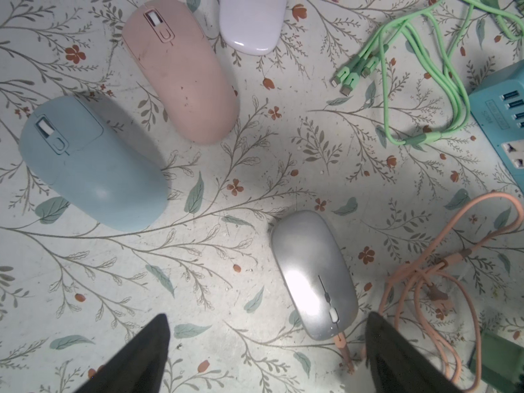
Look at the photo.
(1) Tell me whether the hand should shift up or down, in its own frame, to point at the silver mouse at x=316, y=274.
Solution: Down.
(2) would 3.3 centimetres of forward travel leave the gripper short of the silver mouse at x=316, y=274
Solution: Yes.
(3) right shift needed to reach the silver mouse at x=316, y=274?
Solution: Yes.
